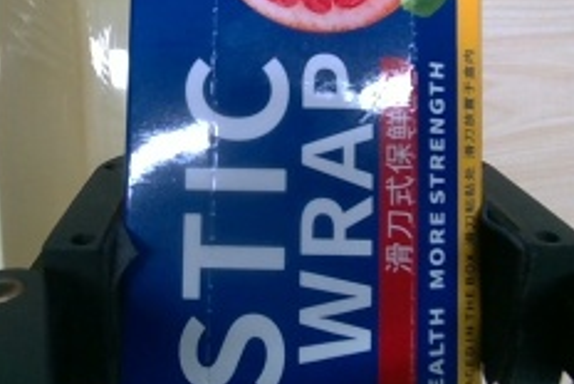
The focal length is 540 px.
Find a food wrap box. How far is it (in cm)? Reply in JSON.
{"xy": [303, 323], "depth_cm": 7.5}
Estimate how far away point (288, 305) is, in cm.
7.6
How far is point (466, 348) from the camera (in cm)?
7.7
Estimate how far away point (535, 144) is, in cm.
37.5
